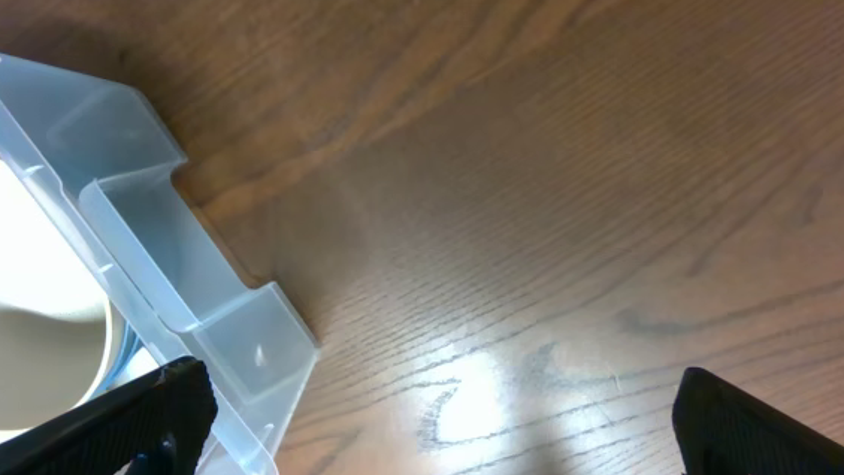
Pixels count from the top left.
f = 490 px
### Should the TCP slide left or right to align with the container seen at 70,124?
left

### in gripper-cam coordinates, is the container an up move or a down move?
up

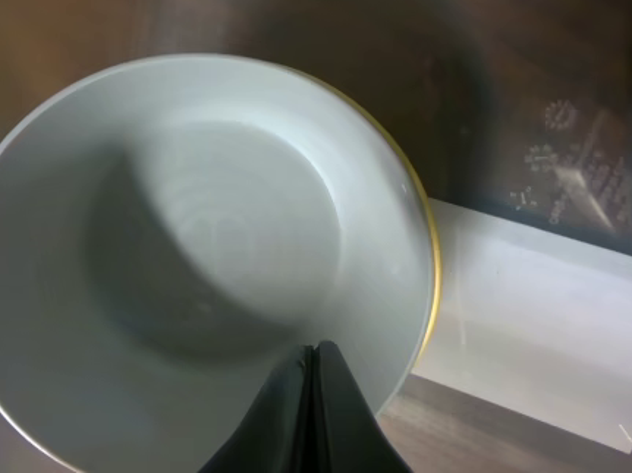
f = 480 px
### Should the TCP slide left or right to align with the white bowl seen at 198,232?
left

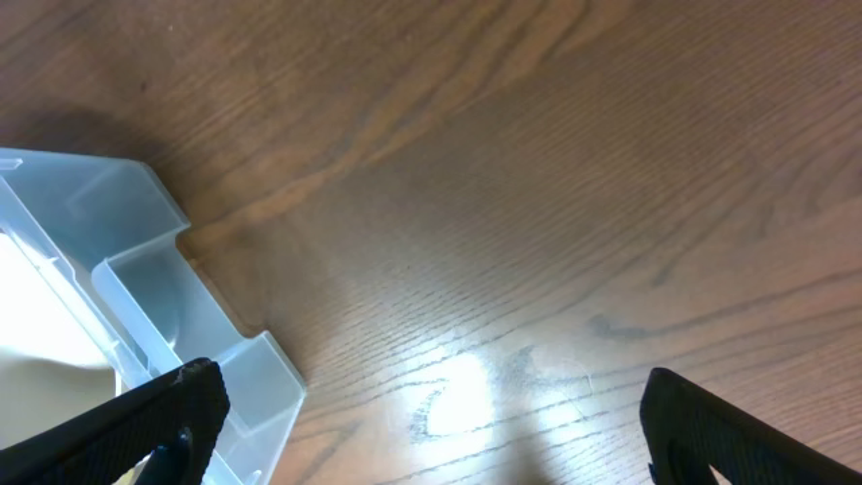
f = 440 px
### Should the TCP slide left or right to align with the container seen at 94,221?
left

